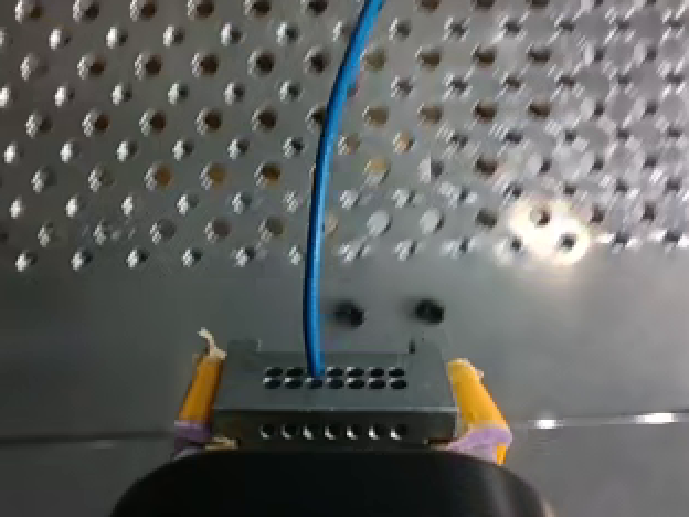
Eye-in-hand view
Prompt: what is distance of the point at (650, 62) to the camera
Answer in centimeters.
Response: 25.0

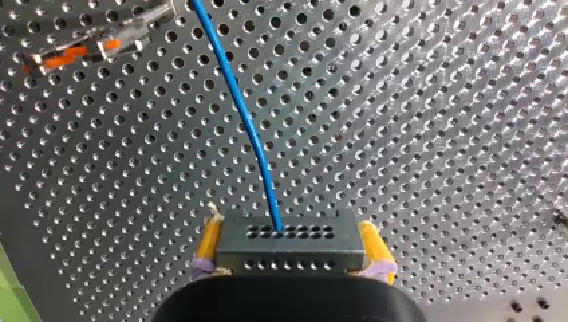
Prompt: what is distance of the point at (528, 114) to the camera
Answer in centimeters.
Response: 34.8

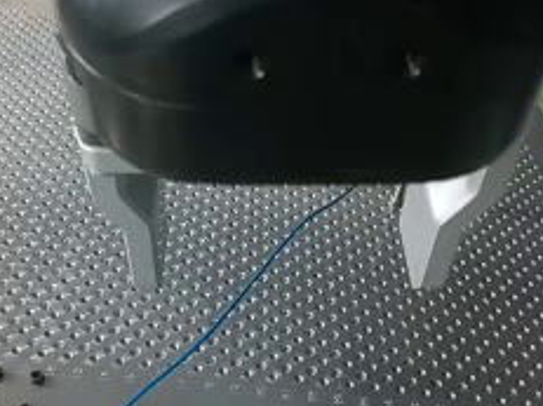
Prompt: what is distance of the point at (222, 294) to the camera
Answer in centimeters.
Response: 61.1

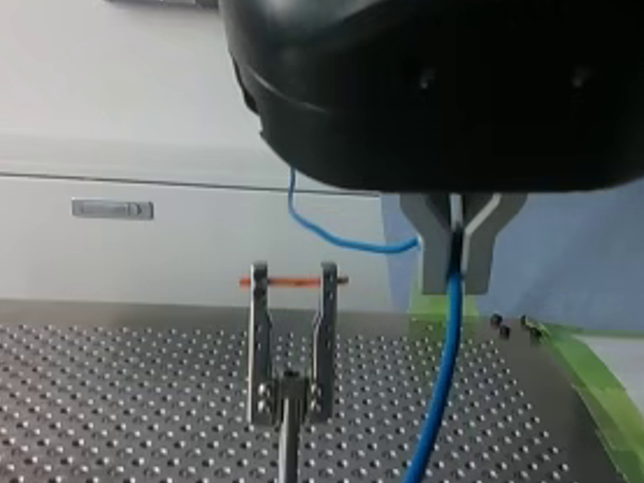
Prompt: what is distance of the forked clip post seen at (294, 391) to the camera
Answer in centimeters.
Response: 27.1

